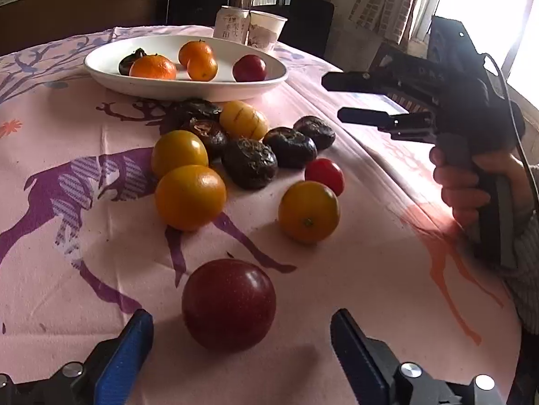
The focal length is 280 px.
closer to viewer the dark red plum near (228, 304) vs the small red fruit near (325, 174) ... dark red plum
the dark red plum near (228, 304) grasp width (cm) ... 4
